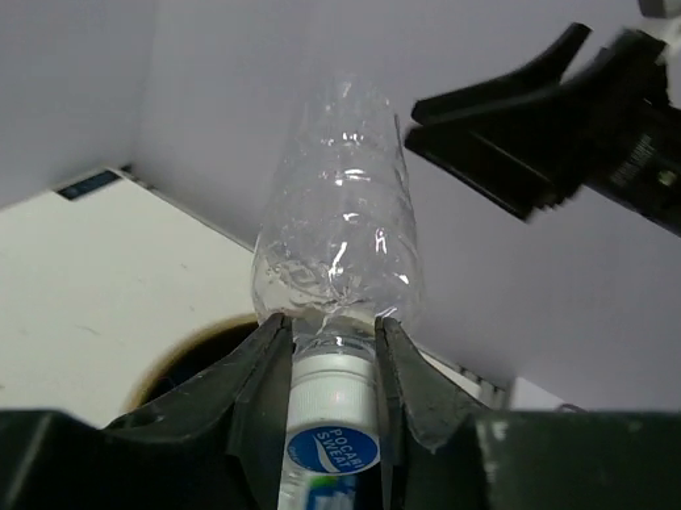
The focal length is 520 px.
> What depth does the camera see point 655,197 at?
11.4 inches
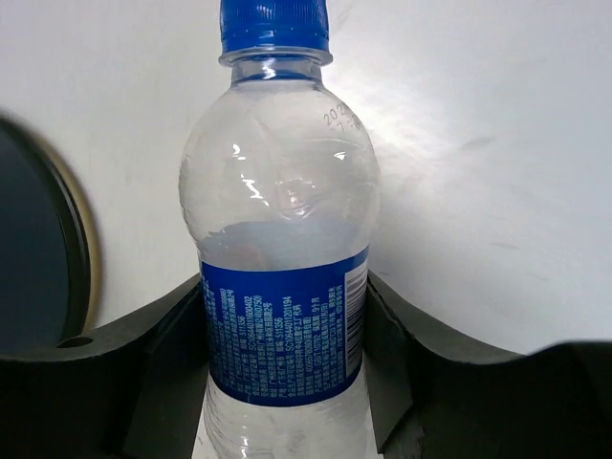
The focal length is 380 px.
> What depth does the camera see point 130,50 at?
9.3 inches
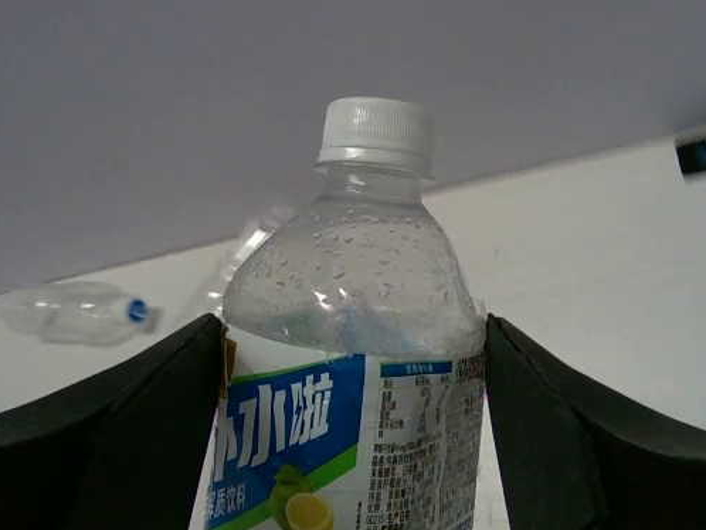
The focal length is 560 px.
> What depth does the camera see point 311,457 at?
4.4 inches
